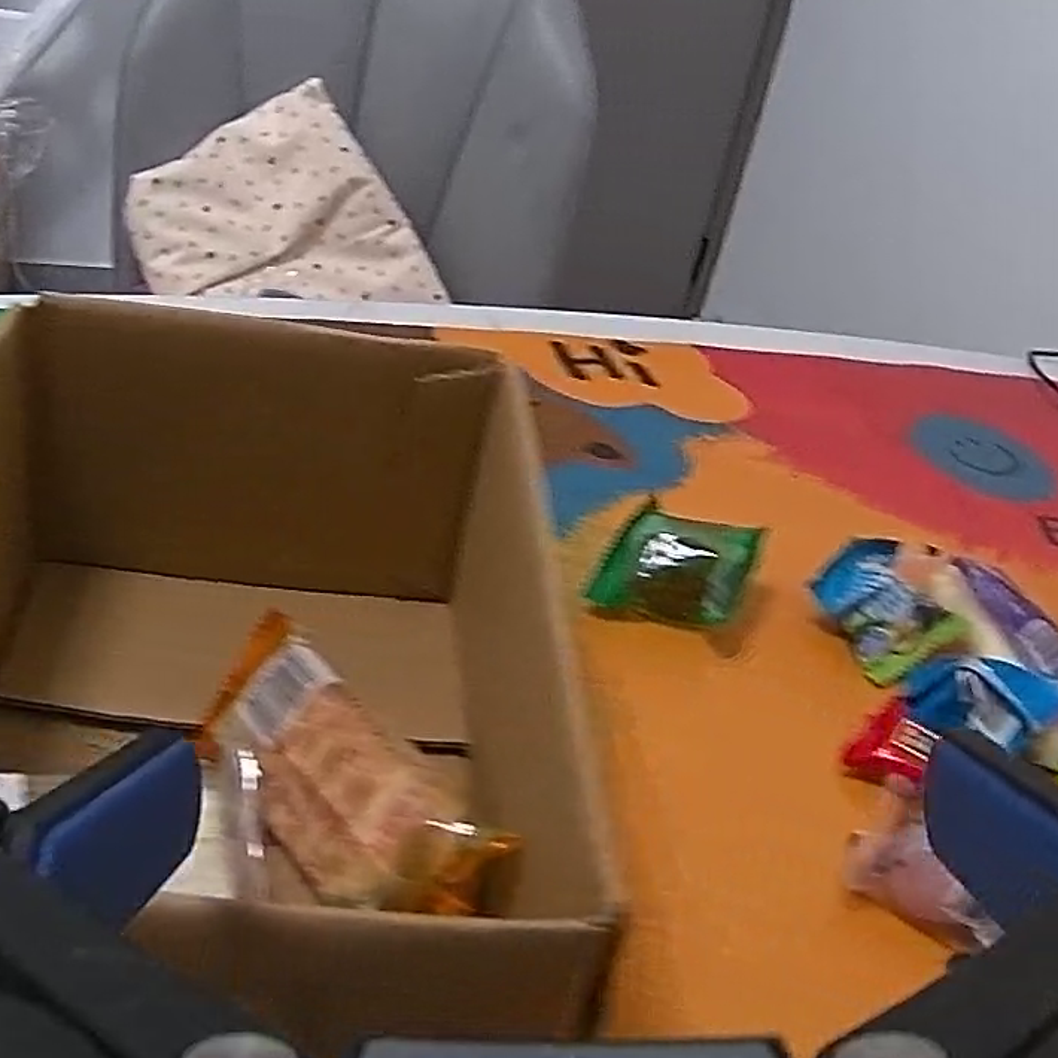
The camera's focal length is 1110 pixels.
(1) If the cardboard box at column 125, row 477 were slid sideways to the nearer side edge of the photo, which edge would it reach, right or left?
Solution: Left.
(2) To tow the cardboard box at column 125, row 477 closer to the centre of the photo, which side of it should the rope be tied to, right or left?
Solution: Right.
